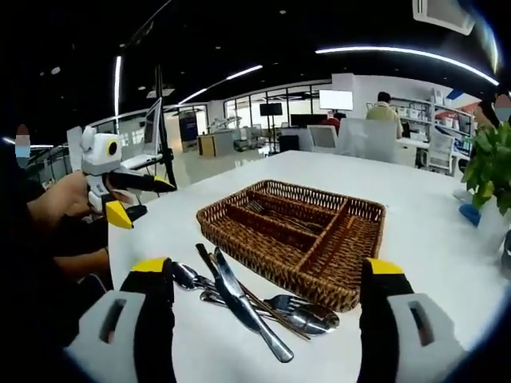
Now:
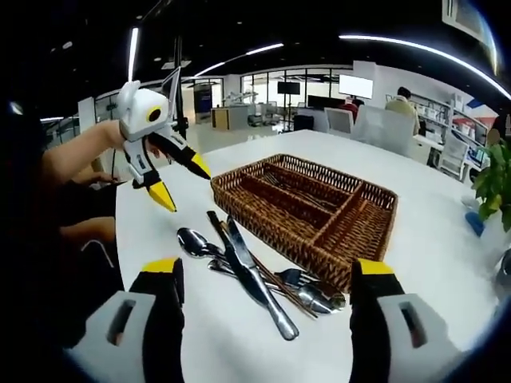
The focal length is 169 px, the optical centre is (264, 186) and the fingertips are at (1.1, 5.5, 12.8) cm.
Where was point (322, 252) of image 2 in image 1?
[308, 277]
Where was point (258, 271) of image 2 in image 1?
[248, 299]
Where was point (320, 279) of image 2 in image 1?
[311, 302]
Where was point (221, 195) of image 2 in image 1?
[207, 228]
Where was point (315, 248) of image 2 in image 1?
[301, 274]
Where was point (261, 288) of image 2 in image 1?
[252, 315]
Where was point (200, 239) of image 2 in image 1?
[190, 272]
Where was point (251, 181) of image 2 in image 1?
[236, 211]
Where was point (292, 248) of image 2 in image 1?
[279, 275]
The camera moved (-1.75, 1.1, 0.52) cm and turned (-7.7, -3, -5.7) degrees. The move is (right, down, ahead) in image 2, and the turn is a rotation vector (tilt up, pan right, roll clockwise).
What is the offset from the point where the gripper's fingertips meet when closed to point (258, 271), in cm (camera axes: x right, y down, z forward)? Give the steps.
In image 1: (248, 299)
Lens distortion: too large to triangulate
Depth by eye ≈ 21.5 cm
Right of the camera ≈ -0.8 cm
Down from the camera ≈ 11.8 cm
From the fingertips = (right, down, depth) - fingertips = (-0.8, 11.8, 21.5) - (1.1, 5.5, 12.8) = (-1.9, 6.3, 8.7) cm
Would the fingertips close on that exact spot? no
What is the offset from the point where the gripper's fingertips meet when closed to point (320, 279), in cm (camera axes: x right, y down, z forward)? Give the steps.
In image 1: (311, 302)
Lens distortion: too large to triangulate
Depth by eye ≈ 19.8 cm
Right of the camera ≈ 7.7 cm
Down from the camera ≈ 12.9 cm
From the fingertips = (right, down, depth) - fingertips = (7.7, 12.9, 19.8) - (1.1, 5.5, 12.8) = (6.6, 7.4, 7.0) cm
Would the fingertips close on that exact spot? no
